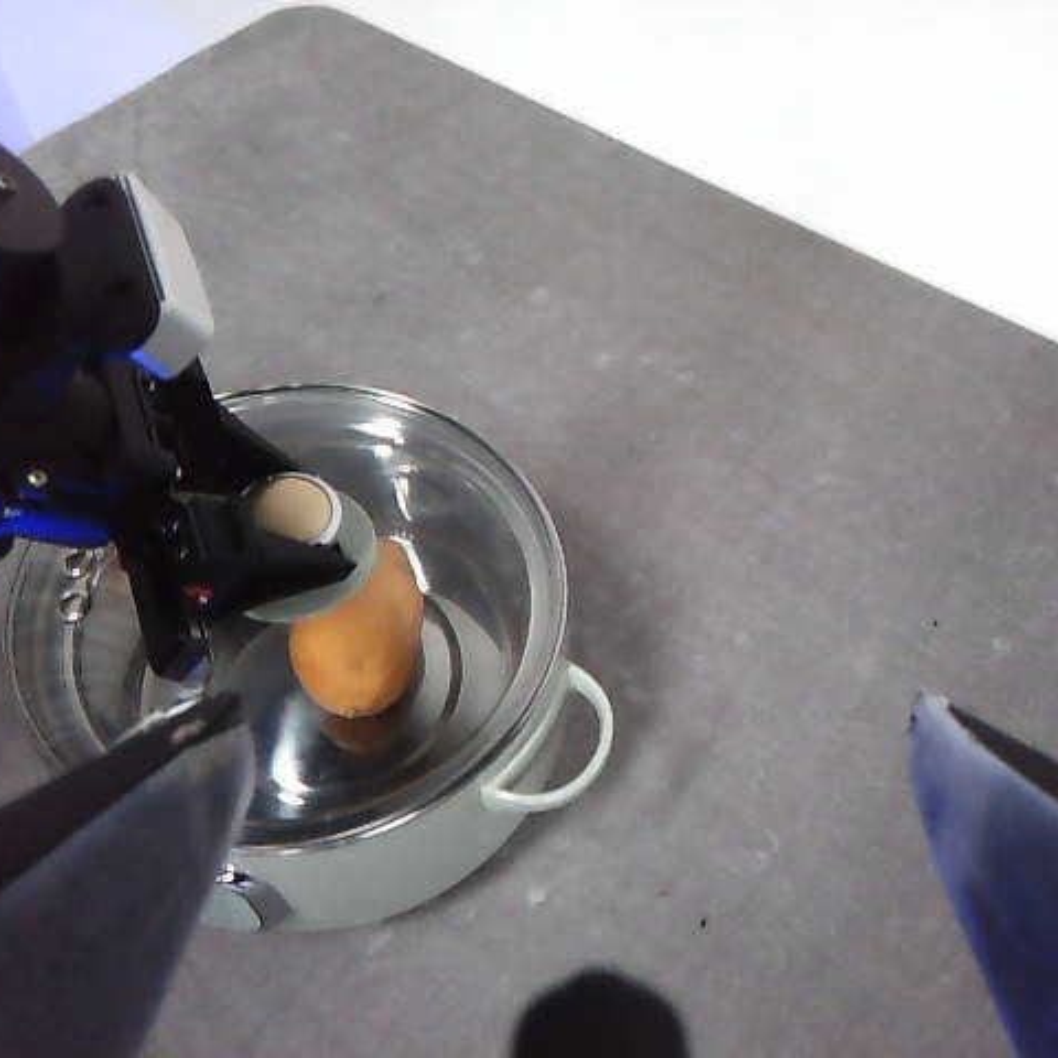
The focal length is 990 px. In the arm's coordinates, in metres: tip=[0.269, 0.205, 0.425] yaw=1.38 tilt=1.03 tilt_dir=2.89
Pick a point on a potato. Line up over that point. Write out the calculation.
Potato: pixel (355, 633)
Spot straight below the gripper: below the image
Error right in the image ≈ -0.077 m
Error up in the image ≈ 0.190 m
Image right, in the arm's axes = (cos(yaw), sin(yaw)) = (cos(1.38), sin(1.38)) = (0.190, 0.982)
Image up, in the arm's axes = (-sin(yaw), cos(yaw)) = (-0.982, 0.190)
Move = error right × image right + error up × image up = -0.077 × (0.190, 0.982) + 0.190 × (-0.982, 0.190) = (-0.201, -0.040) m
Target = tip + move = (0.269, 0.205) + (-0.201, -0.040) = (0.068, 0.165) m
Distance to move = √((-0.201)² + (-0.040)²) = 0.205 m
Lined up already (within 0.02 m)? 0.205 ≥ 0.02, so no
